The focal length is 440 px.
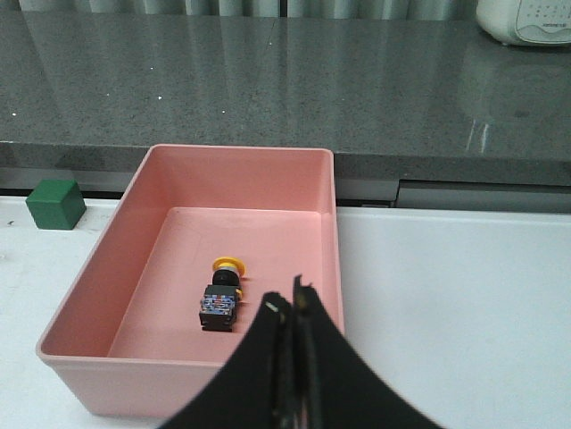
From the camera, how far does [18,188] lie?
65.9cm

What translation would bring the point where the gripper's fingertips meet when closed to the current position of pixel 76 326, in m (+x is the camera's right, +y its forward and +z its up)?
(-0.185, 0.275, -0.076)

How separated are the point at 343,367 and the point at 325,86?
2.365 ft

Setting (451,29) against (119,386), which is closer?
(119,386)

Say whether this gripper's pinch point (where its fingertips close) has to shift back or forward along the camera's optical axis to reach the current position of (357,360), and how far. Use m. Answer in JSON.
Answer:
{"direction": "back", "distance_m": 0.037}

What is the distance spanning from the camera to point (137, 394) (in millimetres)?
369

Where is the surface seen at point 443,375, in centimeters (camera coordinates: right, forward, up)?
(15.8, 43.5, -16.9)

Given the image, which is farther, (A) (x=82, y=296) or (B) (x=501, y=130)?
(B) (x=501, y=130)

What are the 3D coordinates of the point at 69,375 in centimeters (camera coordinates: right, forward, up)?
(-16.9, 35.0, -13.6)

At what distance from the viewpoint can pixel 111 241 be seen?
454 mm

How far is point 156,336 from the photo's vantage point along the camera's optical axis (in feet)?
1.525

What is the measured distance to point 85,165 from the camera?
626 millimetres

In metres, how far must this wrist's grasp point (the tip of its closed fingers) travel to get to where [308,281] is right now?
0.414

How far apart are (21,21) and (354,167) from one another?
88.3cm

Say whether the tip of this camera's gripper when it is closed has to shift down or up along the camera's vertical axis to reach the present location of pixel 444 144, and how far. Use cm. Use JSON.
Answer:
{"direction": "up", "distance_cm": 11.3}

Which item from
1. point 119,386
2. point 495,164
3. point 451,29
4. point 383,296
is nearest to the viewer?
point 119,386

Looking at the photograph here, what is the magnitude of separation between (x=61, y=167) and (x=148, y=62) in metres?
0.304

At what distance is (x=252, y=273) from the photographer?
53.4 centimetres

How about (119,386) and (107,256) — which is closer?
(119,386)

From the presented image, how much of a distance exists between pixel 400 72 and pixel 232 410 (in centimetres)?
80.8

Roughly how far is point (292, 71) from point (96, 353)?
1.887 feet

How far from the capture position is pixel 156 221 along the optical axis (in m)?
0.576

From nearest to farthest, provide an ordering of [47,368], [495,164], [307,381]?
[307,381] → [47,368] → [495,164]

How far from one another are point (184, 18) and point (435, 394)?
0.938m

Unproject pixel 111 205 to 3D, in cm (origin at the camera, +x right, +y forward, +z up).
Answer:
(-24.4, 62.6, -0.2)

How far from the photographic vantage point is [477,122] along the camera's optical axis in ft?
2.124

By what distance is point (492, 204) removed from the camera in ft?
2.060
